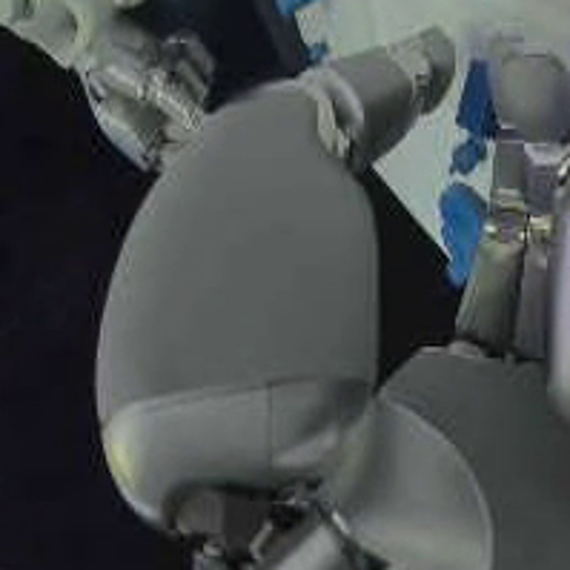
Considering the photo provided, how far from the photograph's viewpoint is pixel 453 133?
0.191 metres

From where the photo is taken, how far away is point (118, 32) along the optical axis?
0.930 ft

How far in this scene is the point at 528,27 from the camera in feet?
0.321

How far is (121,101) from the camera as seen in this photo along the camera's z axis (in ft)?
1.040

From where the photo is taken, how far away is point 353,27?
0.233 metres

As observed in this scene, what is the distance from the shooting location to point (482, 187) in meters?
0.193
